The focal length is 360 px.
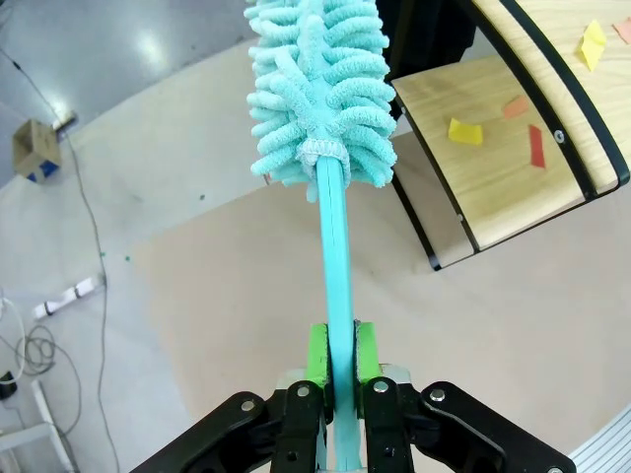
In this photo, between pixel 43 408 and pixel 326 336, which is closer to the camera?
pixel 326 336

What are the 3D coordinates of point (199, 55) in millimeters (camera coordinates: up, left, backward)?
(930, 596, -1547)

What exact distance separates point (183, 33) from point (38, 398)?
2035 mm

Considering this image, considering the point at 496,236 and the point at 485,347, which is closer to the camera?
the point at 496,236

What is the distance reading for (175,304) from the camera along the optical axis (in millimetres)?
477

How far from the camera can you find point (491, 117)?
1.123 ft

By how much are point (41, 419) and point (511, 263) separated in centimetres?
206.7

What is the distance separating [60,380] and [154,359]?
0.59m

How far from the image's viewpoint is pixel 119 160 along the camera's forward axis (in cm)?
152.2

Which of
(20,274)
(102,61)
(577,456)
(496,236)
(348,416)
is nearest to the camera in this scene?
(348,416)

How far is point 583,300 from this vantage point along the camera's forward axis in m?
0.46

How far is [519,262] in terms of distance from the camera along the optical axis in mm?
473

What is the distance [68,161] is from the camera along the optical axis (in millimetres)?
1540

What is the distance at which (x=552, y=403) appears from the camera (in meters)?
0.43

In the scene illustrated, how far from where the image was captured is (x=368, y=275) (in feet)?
1.57

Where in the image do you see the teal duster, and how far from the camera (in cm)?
(320, 89), 13.0 cm

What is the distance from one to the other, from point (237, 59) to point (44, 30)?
5.506 ft

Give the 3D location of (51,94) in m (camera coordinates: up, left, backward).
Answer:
(0.883, 1.592, -1.567)
